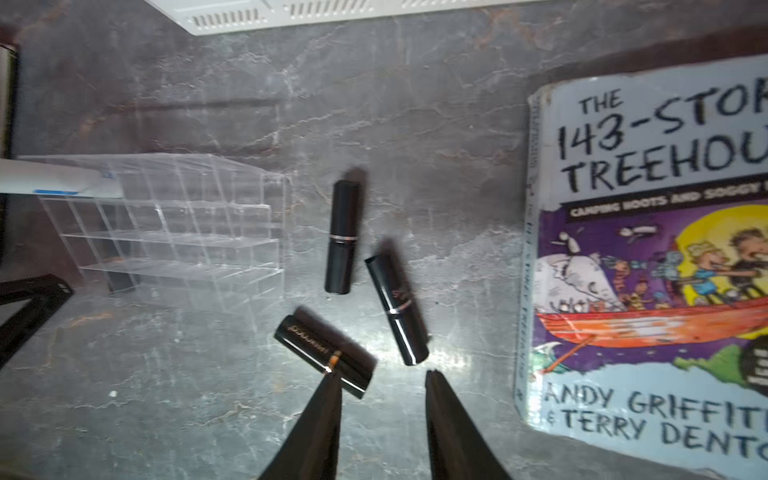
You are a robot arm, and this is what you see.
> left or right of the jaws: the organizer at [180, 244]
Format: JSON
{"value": "left"}
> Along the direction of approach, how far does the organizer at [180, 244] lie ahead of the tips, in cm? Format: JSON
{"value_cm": 14.5}
